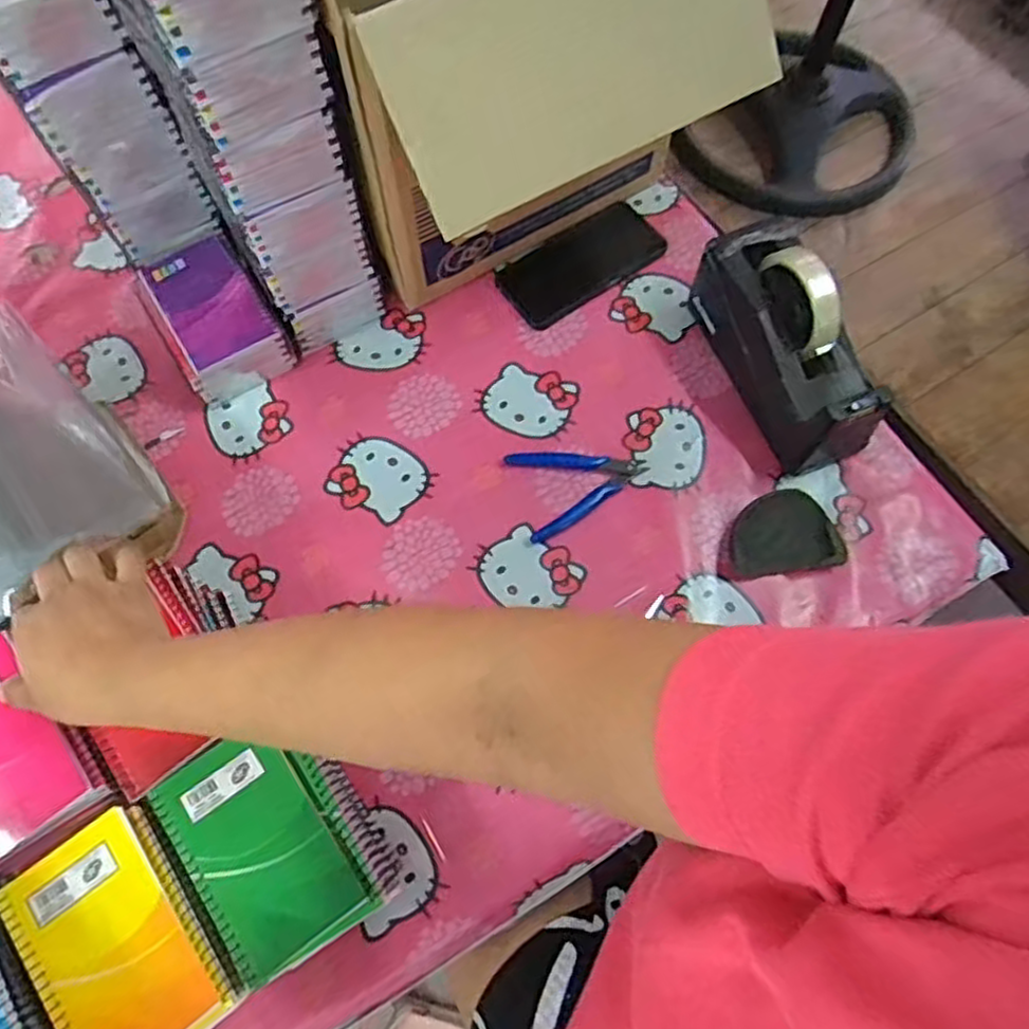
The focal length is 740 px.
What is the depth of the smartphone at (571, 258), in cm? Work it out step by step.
Opposite edges: (513, 306), (652, 225)
Actual span across the view: about 16.1 cm
Span in the image = sqrt((652 - 513)^2 + (306 - 225)^2) = 161 px
Depth = focal length * actual span / span in the image = 740 * 16.1 / 161 = 74.0 cm
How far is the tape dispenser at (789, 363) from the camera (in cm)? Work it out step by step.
Opposite edges: (732, 231), (845, 459)
Actual span across the view: about 21.6 cm
Span in the image = sqrt((845 - 732)^2 + (459 - 231)^2) = 254 px
Depth = focal length * actual span / span in the image = 740 * 21.6 / 254 = 62.9 cm
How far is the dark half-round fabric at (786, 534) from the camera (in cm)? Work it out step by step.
Opposite edges: (725, 544), (845, 544)
Actual span across the view: about 10.0 cm
Span in the image = 845 - 725 = 120 px
Depth = focal length * actual span / span in the image = 740 * 10.0 / 120 = 61.7 cm
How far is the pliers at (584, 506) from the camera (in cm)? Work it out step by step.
Opposite edges: (503, 463), (645, 463)
Actual span across the view: about 12.7 cm
Span in the image = 645 - 503 = 142 px
Depth = focal length * actual span / span in the image = 740 * 12.7 / 142 = 66.2 cm
